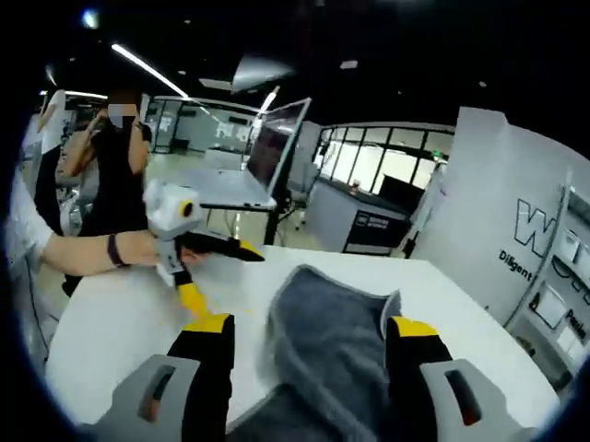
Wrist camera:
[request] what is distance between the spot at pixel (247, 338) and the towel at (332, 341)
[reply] 130 millimeters
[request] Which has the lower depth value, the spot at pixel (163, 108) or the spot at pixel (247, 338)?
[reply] the spot at pixel (247, 338)
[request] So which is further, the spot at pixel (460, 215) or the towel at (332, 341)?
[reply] the spot at pixel (460, 215)
